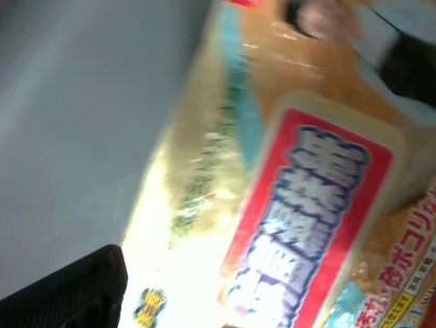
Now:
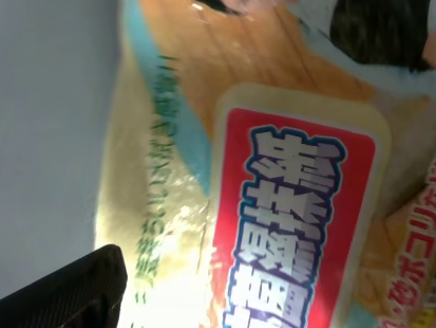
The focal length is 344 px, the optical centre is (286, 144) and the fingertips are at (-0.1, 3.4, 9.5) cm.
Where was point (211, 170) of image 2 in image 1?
[258, 153]
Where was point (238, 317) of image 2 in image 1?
[249, 278]
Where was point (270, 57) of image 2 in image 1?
[328, 75]
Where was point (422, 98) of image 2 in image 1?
out of view
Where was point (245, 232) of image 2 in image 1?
[274, 208]
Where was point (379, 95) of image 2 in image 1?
[404, 121]
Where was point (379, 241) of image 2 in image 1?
[381, 233]
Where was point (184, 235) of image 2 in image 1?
[221, 201]
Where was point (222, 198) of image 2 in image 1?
[261, 177]
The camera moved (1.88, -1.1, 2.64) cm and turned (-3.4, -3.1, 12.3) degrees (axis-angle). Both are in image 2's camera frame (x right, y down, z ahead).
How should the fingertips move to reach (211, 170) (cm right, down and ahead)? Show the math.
Match in image 1: (258, 153)
Lens distortion: small
Corrected for the turn = (258, 153) rotated by (3.4, 3.1, -12.3) degrees = (277, 136)
Disparity in x = 277 - 211 = 66 px
Pixels from centre = 277 - 286 = -9 px
Depth = (focal length × move right - pixels from centre × move ahead) / disparity = (344 × 1.88 - (-9) × 2.64) / 66 = (646.72 - (-23.76)) / 66 = 670.48 / 66 = 10.2 cm
Right of the camera = (x - centre x) × depth / focal length = (211 - 286) × 10.2 / 344 = -2.2 cm
Down from the camera = (y - centre y) × depth / focal length = (170 - 144) × 10.2 / 344 = 0.8 cm
Offset = (right, down, depth) - fingertips = (-2.2, 0.8, 10.2) - (-0.1, 3.4, 9.5) = (-2.1, -2.6, 0.7) cm
Between the fingers? no
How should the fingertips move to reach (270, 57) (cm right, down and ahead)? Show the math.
Match in image 1: (328, 75)
Lens distortion: small
Corrected for the turn = (328, 75) rotated by (3.4, 3.1, -12.3) degrees = (329, 43)
Disparity in x = 329 - 270 = 59 px
Pixels from centre = 329 - 286 = 43 px
Depth = (focal length × move right - pixels from centre × move ahead) / disparity = (344 × 1.88 - 43 × 2.64) / 59 = (646.72 - 113.52) / 59 = 533.2 / 59 = 9.0 cm
Right of the camera = (x - centre x) × depth / focal length = (270 - 286) × 9.0 / 344 = -0.4 cm
Down from the camera = (y - centre y) × depth / focal length = (57 - 144) × 9.0 / 344 = -2.3 cm
Offset = (right, down, depth) - fingertips = (-0.4, -2.3, 9.0) - (-0.1, 3.4, 9.5) = (-0.3, -5.7, -0.5) cm
Between the fingers? no
